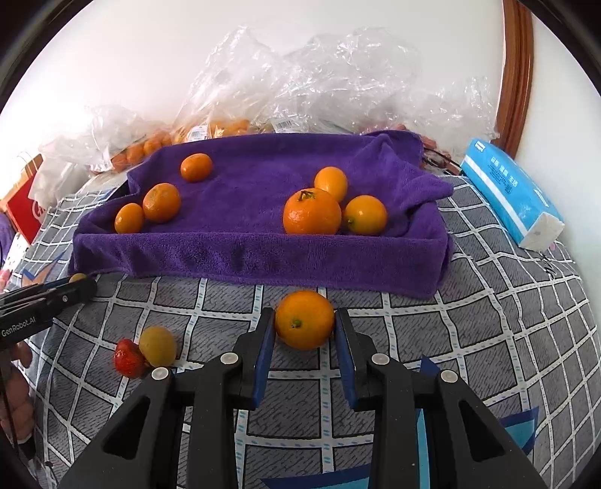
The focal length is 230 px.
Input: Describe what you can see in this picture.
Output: Your black gripper is around an orange on a grey patterned cloth, in front of a purple towel-lined tray holding several orange citrus fruits, with clear plastic bags of fruit behind it.
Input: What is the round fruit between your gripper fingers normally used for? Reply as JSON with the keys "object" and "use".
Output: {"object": "orange", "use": "eating or making juice"}
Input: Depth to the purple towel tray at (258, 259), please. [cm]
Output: Roughly 14.3 cm
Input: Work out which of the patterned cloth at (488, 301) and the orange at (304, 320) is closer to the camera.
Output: The orange
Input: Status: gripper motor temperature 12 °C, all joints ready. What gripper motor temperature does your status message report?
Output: The gripper motor temperature is 12 °C.
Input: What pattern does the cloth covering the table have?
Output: A grid of light lines on grey
